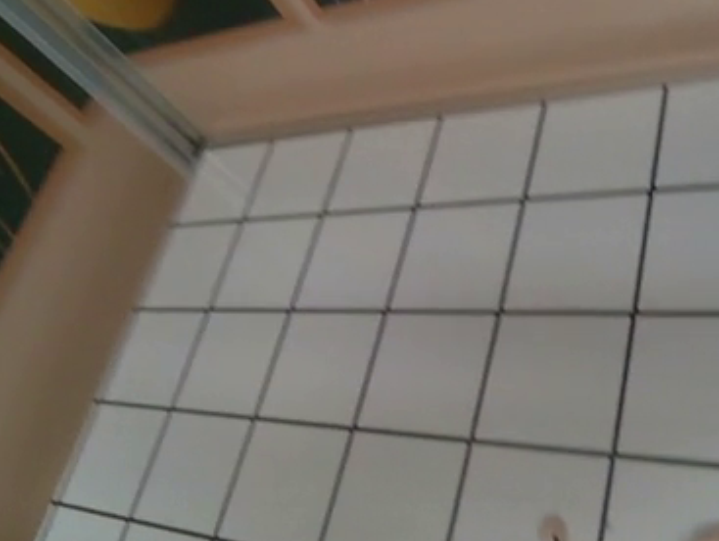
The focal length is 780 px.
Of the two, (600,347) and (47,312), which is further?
(47,312)

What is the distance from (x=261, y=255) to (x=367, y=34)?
223 millimetres

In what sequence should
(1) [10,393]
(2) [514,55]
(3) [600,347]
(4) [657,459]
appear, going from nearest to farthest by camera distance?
(4) [657,459]
(3) [600,347]
(2) [514,55]
(1) [10,393]

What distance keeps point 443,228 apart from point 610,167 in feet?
0.461

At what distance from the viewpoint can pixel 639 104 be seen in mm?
600

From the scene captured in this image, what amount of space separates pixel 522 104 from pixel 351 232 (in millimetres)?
184

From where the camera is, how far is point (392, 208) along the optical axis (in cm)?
68.4

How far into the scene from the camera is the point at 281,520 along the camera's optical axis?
1.889ft

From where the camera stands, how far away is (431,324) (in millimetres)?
596

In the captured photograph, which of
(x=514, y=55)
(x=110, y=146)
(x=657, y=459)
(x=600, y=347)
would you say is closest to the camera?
(x=657, y=459)

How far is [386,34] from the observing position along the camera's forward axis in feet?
2.274

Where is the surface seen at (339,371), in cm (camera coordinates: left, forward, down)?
(1.5, 62.0, 8.1)

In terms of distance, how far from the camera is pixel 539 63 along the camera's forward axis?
0.665 m

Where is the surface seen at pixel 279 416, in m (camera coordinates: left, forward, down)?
(0.065, 0.629, 0.119)

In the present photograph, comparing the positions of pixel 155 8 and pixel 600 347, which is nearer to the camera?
pixel 600 347

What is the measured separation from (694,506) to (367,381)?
0.259 metres

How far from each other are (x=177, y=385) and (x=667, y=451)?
43.6 centimetres

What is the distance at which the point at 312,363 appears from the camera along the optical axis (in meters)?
0.639

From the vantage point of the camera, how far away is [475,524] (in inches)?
19.45

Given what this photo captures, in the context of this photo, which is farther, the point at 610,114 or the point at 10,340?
the point at 10,340

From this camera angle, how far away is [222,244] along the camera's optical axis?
78.1 centimetres

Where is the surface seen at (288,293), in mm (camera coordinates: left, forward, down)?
(62, 697, 21)

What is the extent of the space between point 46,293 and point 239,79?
0.955ft
